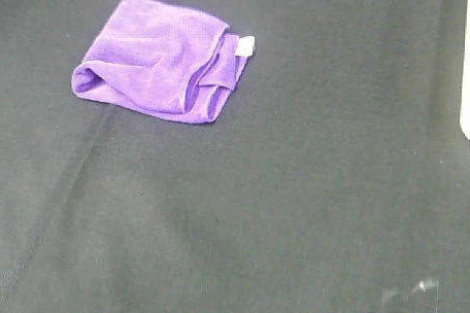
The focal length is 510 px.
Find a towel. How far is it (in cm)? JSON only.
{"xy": [165, 62], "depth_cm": 55.7}
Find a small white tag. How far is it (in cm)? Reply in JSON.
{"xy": [247, 42], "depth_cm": 57.5}
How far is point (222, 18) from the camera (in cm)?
60.0
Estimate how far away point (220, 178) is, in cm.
50.5
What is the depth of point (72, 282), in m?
0.472
